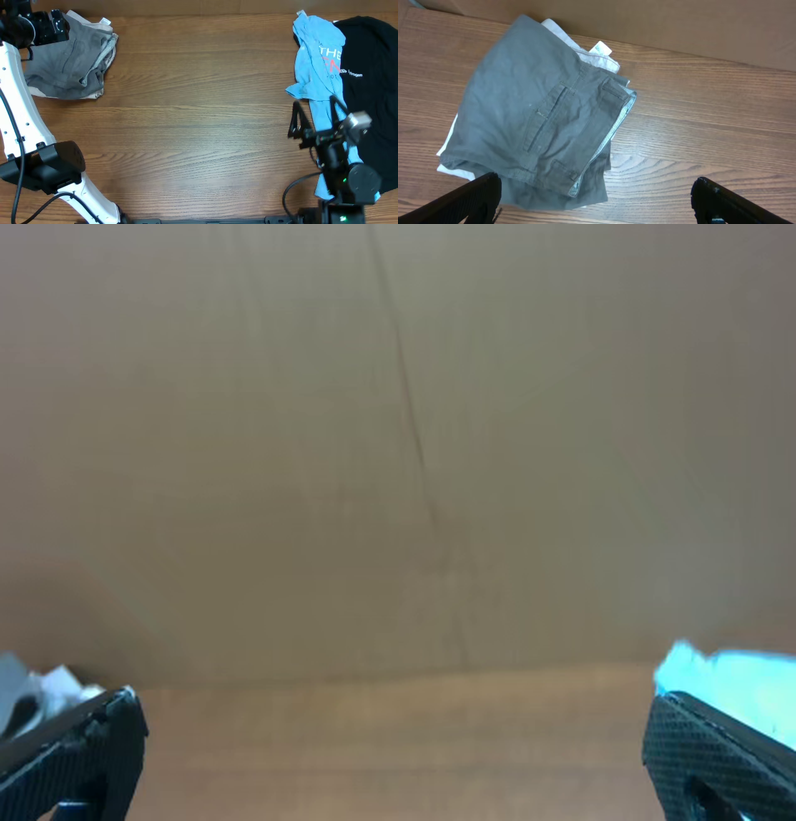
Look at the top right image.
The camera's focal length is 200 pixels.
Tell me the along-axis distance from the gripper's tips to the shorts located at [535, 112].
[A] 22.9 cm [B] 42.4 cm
[A]
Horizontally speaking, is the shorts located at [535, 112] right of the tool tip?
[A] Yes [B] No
[B]
